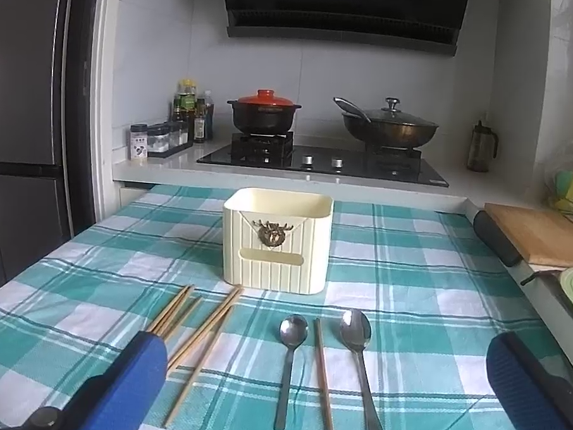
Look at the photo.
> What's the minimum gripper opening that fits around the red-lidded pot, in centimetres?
around 20.7 cm
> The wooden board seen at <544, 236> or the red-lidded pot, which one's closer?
the wooden board
